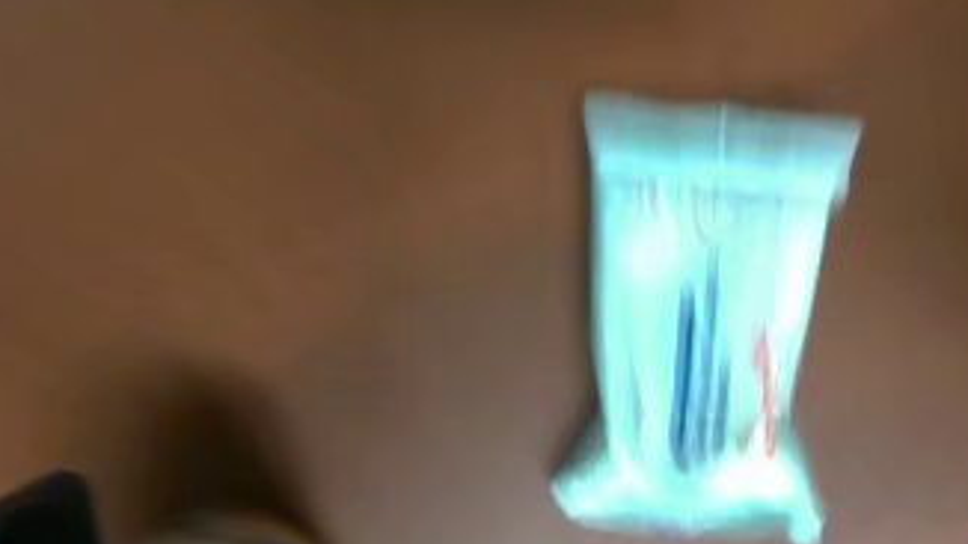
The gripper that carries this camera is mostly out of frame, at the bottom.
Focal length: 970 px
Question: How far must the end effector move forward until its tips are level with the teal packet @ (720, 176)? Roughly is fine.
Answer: Something like 20 centimetres.

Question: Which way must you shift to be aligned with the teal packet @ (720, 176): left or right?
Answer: For the teal packet @ (720, 176), it's right.

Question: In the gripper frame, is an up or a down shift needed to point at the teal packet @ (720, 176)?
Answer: It's down.

